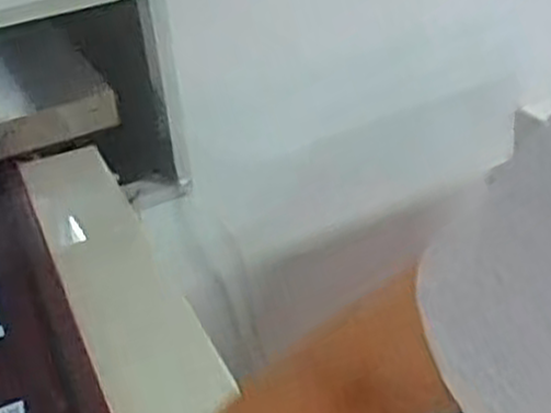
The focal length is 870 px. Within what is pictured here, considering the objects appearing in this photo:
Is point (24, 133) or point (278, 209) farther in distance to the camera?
point (278, 209)

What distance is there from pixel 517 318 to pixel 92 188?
112.3cm

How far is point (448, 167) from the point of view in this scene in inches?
67.40

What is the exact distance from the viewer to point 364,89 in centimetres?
150.8

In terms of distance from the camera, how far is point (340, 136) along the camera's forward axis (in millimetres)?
1535

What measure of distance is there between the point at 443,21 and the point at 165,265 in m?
0.641

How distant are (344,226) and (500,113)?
0.383 m

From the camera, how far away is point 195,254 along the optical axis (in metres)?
1.494

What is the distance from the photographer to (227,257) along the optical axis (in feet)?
5.026

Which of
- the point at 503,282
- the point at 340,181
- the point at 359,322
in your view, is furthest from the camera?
the point at 340,181

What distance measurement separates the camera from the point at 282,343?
5.455ft

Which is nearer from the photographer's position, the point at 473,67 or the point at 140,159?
the point at 140,159

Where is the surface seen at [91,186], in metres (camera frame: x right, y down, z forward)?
(-0.290, -0.031, 1.357)

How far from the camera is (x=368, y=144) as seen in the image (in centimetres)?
158.5

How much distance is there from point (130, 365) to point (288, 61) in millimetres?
608

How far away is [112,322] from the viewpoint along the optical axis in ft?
4.937

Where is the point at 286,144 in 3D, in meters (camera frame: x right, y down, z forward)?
(0.018, -0.104, 1.460)

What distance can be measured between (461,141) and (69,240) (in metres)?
0.773

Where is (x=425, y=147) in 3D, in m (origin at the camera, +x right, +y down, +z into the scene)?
(0.281, -0.111, 1.669)

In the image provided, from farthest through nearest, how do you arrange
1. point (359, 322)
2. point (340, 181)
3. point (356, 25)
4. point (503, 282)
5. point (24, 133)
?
point (340, 181) > point (356, 25) > point (24, 133) > point (359, 322) > point (503, 282)

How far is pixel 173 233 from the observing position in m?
1.463

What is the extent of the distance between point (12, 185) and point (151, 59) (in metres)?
0.287

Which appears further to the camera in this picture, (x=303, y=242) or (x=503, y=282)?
(x=303, y=242)
